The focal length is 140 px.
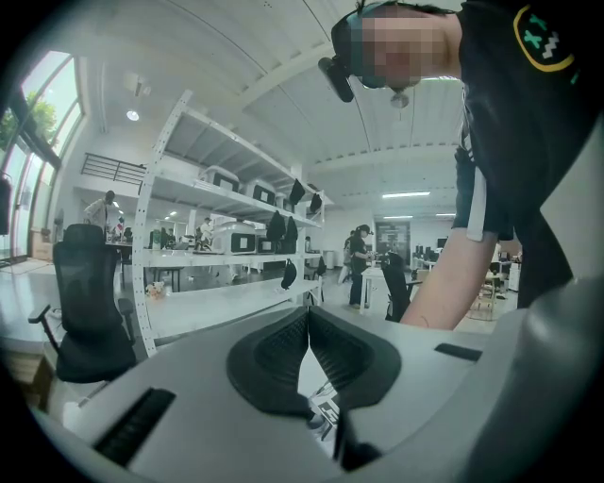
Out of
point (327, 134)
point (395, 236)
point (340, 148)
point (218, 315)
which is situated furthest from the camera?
point (395, 236)

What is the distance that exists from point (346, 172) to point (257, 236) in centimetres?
293.0

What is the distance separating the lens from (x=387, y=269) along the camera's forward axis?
1.292m

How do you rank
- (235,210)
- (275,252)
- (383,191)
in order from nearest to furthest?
1. (235,210)
2. (275,252)
3. (383,191)

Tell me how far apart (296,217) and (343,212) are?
4.257 m

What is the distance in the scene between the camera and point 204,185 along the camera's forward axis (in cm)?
70.3

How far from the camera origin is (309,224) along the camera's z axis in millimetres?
1814

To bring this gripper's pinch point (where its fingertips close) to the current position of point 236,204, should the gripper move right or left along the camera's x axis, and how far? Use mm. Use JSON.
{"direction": "left", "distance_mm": 541}

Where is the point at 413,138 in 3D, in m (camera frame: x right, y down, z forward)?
(1.926, -1.770, 1.814)

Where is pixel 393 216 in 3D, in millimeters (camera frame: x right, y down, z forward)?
(3369, -844, 4854)

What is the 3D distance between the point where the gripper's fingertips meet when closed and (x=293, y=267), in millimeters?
1310

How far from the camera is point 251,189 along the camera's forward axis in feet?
3.787

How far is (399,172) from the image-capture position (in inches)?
113.69

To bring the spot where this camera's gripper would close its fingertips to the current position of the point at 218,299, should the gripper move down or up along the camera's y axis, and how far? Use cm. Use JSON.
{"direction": "down", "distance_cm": 49.8}

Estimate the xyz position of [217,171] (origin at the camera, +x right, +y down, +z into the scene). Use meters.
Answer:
(-0.647, -0.507, 0.912)

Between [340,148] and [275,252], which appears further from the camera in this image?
[340,148]

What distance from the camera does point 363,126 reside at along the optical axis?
1.840 meters

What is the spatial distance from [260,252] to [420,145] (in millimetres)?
3269

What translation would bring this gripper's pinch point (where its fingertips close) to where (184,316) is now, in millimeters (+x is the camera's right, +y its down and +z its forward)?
(-757, 436, 561)

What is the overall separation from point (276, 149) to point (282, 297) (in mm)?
2345

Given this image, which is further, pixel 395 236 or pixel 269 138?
pixel 395 236

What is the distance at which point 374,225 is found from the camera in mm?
5076

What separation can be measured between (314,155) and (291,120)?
102.6cm

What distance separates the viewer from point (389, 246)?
195.54 inches

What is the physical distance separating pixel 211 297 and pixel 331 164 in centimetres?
318.8

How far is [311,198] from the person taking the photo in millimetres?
2115
